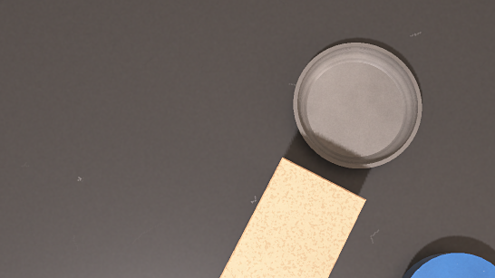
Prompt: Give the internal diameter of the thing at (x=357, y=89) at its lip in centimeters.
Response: Around 7 centimeters.

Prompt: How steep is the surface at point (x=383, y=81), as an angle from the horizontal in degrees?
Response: Around 0°.

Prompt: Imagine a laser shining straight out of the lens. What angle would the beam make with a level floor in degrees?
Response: Around 78°.

